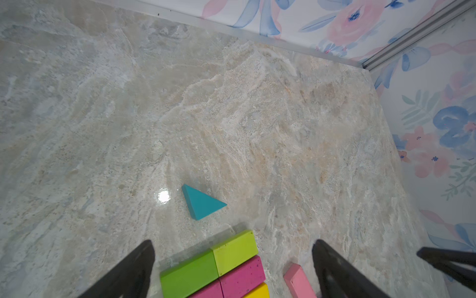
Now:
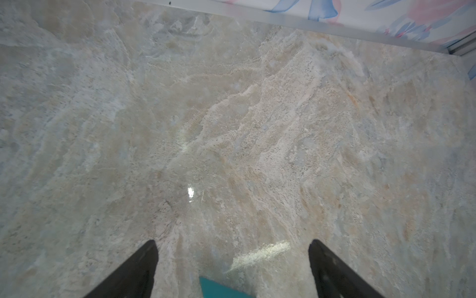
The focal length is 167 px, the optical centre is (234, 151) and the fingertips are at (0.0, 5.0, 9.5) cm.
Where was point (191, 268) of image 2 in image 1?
[176, 182]
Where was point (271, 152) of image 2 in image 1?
[229, 119]
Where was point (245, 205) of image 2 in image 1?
[211, 149]
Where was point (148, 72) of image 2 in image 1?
[145, 59]
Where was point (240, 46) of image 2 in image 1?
[209, 48]
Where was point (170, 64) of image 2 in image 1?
[160, 55]
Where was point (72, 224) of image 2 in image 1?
[98, 147]
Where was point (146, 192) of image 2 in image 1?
[146, 133]
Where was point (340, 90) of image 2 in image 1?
[279, 83]
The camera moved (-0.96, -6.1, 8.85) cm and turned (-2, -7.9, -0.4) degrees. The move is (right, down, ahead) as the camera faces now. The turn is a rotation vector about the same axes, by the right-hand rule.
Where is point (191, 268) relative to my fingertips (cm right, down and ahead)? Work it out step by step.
Same point in image 1: (176, 182)
Lens distortion: small
With the camera's turn undone = (176, 182) rotated by (2, 7.9, 0.4) degrees = (201, 175)
Disparity in y = 175 - 268 = -93 px
Pixels from centre = 175 - 151 = 24 px
Depth = (focal length * move down - pixels from centre * move ahead) / disparity = (167 * (-6.1) - 24 * 8.85) / (-93) = (-1018.7 - 212.4) / (-93) = -1231.1 / (-93) = 13.2 cm
Right of the camera: about -3.4 cm
Down from the camera: about 8.7 cm
From the fingertips = (right, down, depth) - fingertips = (-3.4, 8.7, 13.2) - (0.0, 5.0, 9.5) = (-3.4, 3.7, 3.7) cm
Between the fingers? no
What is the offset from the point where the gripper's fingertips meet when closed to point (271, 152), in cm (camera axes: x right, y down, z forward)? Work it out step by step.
Same point in image 1: (229, 119)
Lens distortion: small
With the camera's turn undone = (229, 119) rotated by (2, 7.9, 0.4) degrees = (252, 113)
Disparity in y = 113 - 152 = -39 px
Pixels from centre = 113 - 151 = -38 px
Depth = (focal length * move down - pixels from centre * move ahead) / disparity = (167 * (-6.1) - (-38) * 8.85) / (-39) = (-1018.7 - (-336.3)) / (-39) = -682.4 / (-39) = 17.5 cm
Right of the camera = (x - centre x) * depth / focal length = (271 - 234) * 17.5 / 167 = 3.9 cm
Down from the camera = (y - centre y) * depth / focal length = (152 - 151) * 17.5 / 167 = 0.1 cm
From the fingertips = (right, down, depth) - fingertips = (3.9, 0.1, 17.5) - (0.0, 5.0, 9.5) = (3.9, -4.9, 8.0) cm
Between the fingers? no
